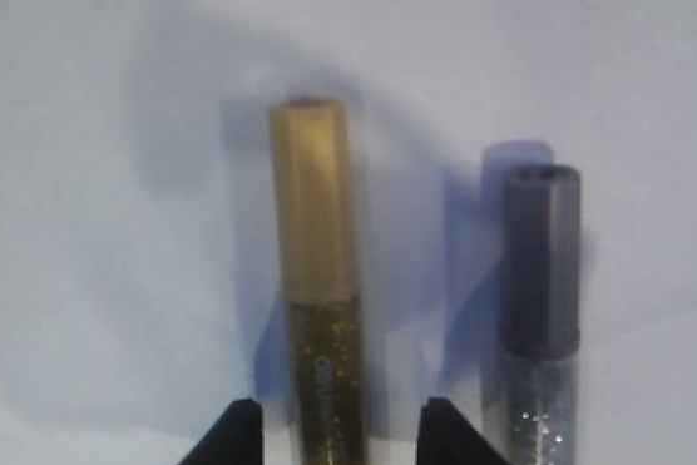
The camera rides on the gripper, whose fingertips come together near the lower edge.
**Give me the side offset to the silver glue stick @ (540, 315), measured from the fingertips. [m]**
Right by 0.034 metres

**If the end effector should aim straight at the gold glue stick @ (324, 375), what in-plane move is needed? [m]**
Left by 0.003 metres; up by 0.018 metres

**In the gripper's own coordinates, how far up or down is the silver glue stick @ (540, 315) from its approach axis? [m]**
Up by 0.029 metres

